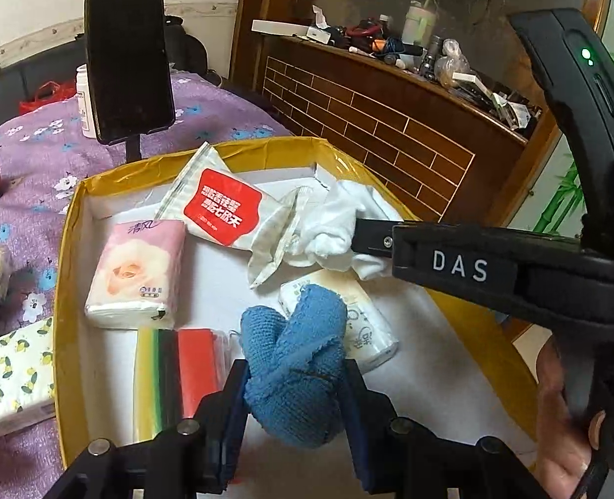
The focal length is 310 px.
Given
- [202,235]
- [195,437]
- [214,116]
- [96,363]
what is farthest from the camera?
[214,116]

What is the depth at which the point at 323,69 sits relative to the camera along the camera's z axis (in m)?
0.91

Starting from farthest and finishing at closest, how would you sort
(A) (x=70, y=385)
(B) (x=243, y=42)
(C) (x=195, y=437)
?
1. (B) (x=243, y=42)
2. (A) (x=70, y=385)
3. (C) (x=195, y=437)

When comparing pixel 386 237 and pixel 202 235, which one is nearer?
pixel 386 237

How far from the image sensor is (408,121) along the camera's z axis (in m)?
0.78

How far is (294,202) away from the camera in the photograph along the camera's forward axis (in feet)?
0.61

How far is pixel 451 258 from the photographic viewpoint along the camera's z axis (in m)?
0.08

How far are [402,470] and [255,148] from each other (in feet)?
0.86

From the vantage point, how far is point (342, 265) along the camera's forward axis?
171mm

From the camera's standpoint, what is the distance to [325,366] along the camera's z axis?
0.10 m

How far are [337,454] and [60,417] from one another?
136 millimetres

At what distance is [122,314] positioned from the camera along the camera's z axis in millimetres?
144

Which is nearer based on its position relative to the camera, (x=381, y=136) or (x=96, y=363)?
(x=96, y=363)

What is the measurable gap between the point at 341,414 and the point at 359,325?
77 millimetres

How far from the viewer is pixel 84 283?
0.516ft

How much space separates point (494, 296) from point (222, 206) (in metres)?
0.17

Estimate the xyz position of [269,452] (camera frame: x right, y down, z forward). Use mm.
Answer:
(-18, 99, 125)

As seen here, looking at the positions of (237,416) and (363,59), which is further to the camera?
(363,59)

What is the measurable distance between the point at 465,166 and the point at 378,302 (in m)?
0.68

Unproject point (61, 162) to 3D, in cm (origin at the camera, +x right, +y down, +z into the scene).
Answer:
(-29.8, -12.0, 27.6)

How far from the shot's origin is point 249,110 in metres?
0.40

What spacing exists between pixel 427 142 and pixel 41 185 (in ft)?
2.75

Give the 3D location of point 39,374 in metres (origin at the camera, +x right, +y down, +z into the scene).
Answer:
(-0.139, 0.059, 0.102)
